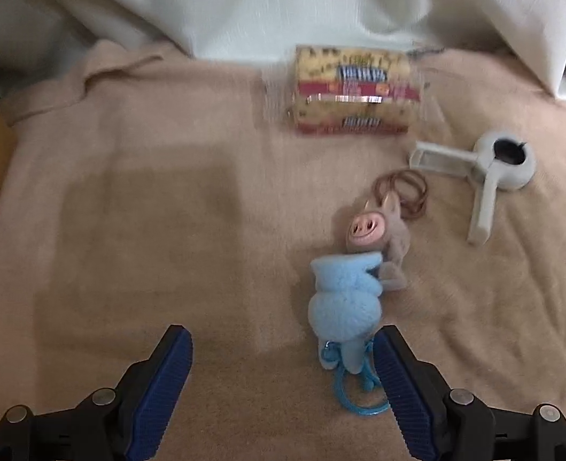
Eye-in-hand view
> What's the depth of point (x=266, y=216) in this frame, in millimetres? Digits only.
160
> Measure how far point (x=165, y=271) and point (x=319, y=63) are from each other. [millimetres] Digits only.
140
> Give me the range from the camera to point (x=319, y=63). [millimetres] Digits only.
171
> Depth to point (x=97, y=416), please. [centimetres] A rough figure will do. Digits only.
6
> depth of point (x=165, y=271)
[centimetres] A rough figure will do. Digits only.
15
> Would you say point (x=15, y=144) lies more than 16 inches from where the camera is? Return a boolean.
False
